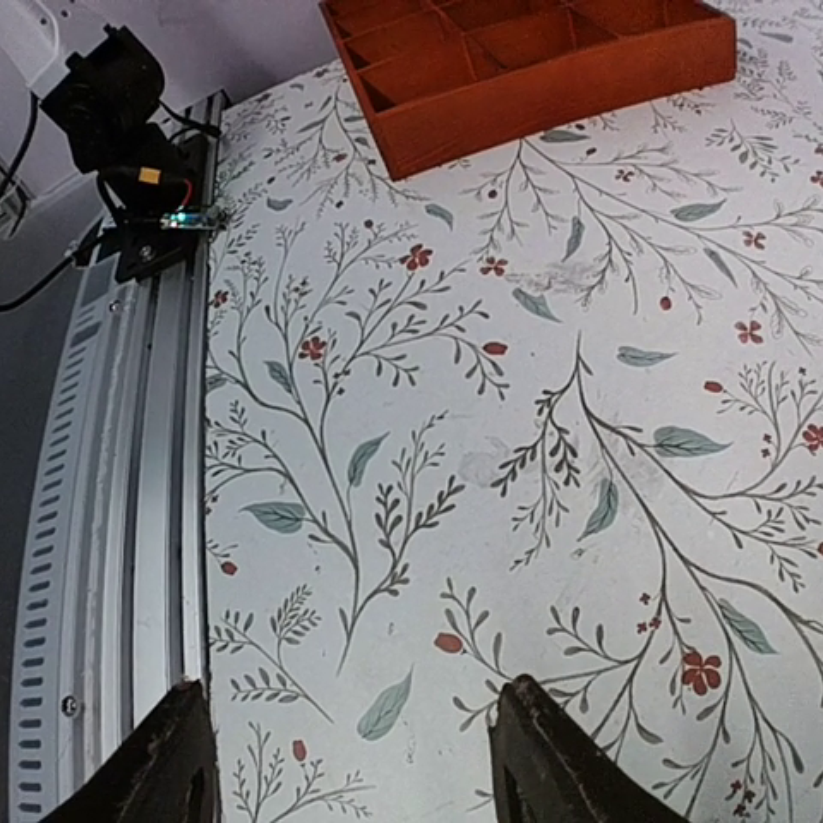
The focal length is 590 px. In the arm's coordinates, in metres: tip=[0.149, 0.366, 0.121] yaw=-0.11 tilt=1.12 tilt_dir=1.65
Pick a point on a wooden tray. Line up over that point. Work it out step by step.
Wooden tray: pixel (498, 84)
Where the gripper would land: (467, 738)
Error right in the picture ≈ 0.079 m
Error up in the picture ≈ 0.330 m
Picture right, in the arm's axes = (cos(yaw), sin(yaw)) = (cos(-0.11), sin(-0.11)) = (0.994, -0.110)
Picture up, in the arm's axes = (-sin(yaw), cos(yaw)) = (0.110, 0.994)
Move = error right × picture right + error up × picture up = 0.079 × (0.994, -0.110) + 0.330 × (0.110, 0.994) = (0.115, 0.319) m
Target = tip + move = (0.149, 0.366) + (0.115, 0.319) = (0.264, 0.685) m
Distance to move = √(0.115² + 0.319²) = 0.339 m
Lined up to begin with (within 0.02 m)? 0.339 ≥ 0.02, so no
